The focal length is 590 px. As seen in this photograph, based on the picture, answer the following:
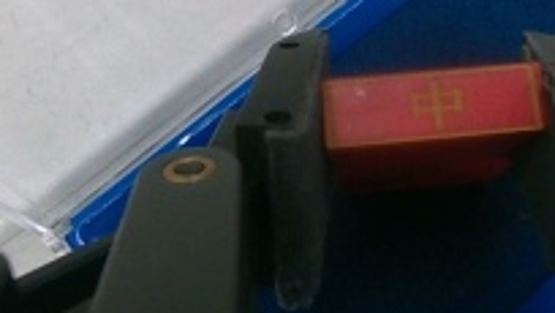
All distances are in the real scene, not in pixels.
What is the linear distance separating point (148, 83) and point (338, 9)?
0.173 ft

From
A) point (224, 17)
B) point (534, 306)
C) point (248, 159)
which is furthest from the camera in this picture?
point (224, 17)

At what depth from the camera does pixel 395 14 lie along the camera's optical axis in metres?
0.132

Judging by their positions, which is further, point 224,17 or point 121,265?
point 224,17

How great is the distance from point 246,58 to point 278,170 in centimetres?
7.5

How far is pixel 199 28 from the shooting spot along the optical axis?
0.156 m

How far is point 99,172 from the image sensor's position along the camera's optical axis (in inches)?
5.93

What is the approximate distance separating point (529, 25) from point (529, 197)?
0.158 feet

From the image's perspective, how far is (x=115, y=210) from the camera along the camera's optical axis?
13.0 cm

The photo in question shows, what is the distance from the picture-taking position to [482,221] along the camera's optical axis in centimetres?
11.8

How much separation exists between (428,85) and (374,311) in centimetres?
4.9

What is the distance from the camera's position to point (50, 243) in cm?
14.8

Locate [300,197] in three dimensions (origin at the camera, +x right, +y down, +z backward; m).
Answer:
(0.004, 0.006, -0.084)

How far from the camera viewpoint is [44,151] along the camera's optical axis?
0.154 m

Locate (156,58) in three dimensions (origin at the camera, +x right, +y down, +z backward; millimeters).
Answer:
(-29, -25, -155)

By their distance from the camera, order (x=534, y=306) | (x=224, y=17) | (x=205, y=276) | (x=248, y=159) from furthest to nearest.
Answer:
(x=224, y=17)
(x=534, y=306)
(x=248, y=159)
(x=205, y=276)

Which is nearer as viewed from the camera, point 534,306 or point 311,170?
point 311,170

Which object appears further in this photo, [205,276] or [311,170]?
[311,170]

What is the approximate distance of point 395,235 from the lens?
12.1 cm

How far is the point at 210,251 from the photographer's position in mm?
66

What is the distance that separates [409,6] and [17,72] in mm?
99

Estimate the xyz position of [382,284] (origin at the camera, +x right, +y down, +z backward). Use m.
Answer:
(0.022, 0.026, -0.119)

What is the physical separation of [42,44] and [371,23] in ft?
0.280
